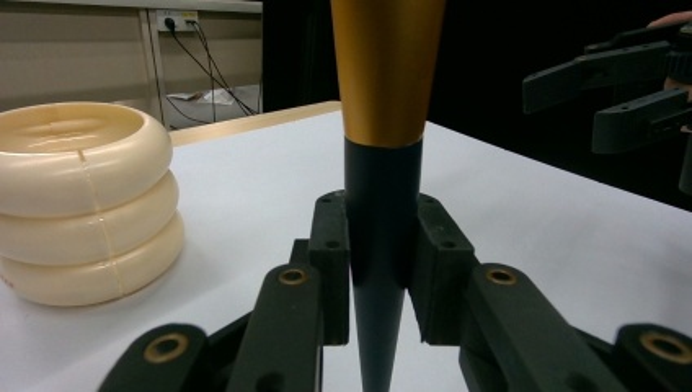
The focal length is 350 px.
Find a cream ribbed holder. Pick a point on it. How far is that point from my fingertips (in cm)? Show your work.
Where the fingertips would meet: at (377, 216), depth ≈ 11.2 cm
Cream ribbed holder: at (92, 232), depth ≈ 18.4 cm
Ahead = object depth − fingertip depth = 18.4 − 11.2 = 7.2 cm
Right of the fingertips ≈ -14.2 cm
Down from the fingertips ≈ 1.3 cm
Total distance = √(ahead² + right² + down²) = √(7.2² + (-14.2)² + 1.3²) = 16.0 cm
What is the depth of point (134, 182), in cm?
19.0
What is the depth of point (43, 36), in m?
1.069
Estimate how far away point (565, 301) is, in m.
0.268
